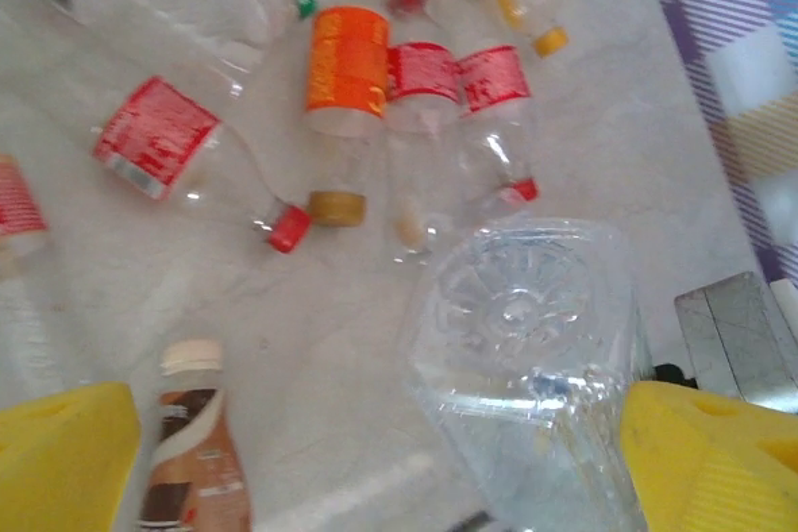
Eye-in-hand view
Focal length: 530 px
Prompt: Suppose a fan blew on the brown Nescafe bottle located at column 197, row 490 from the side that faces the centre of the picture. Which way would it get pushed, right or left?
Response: left

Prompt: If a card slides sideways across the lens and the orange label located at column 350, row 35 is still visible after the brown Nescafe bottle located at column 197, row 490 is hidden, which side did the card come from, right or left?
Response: left

